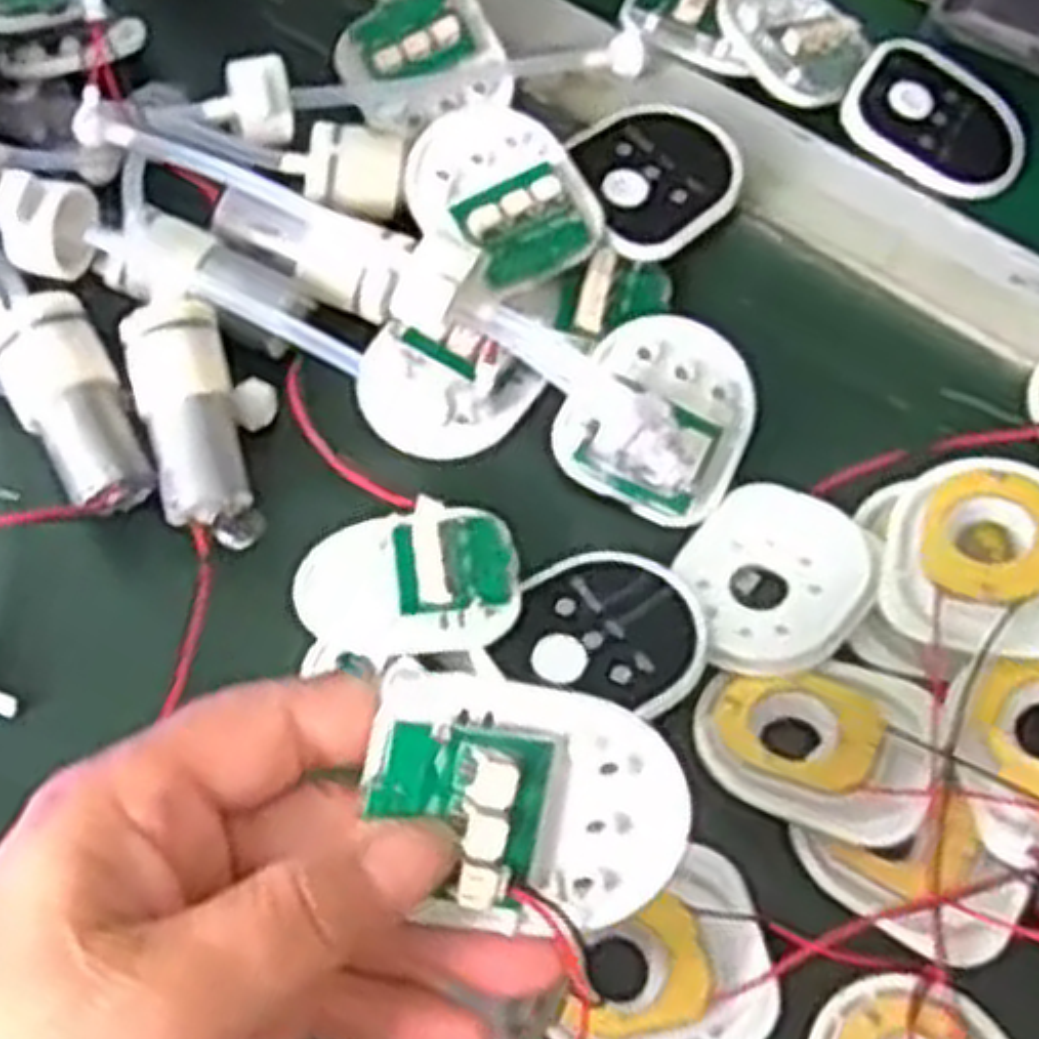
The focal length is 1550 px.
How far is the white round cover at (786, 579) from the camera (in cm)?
41.2
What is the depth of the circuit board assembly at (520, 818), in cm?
27.7
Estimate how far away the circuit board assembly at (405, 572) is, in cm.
41.2
